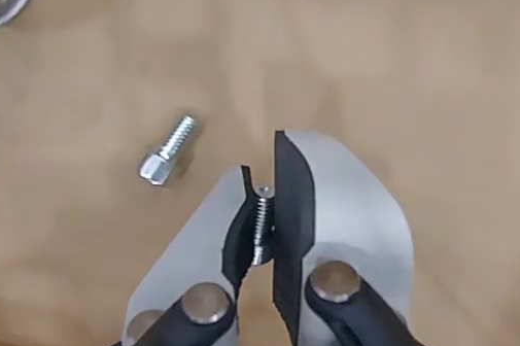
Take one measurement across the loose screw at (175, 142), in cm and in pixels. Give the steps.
Actual span: about 2.4 cm
Edge pixels: (147, 183), (194, 117)
Apparent span = sqrt((194 - 147)^2 + (183 - 117)^2) = 81 px
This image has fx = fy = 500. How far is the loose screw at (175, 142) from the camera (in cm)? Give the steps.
Distance = focal length * actual span / apparent span = 500 * 2.4 / 81 = 14.8 cm
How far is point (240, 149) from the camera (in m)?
0.157
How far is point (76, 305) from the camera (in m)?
0.173
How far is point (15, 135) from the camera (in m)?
0.156
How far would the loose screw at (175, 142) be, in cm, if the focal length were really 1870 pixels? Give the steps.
Distance = focal length * actual span / apparent span = 1870 * 2.4 / 81 = 55.4 cm
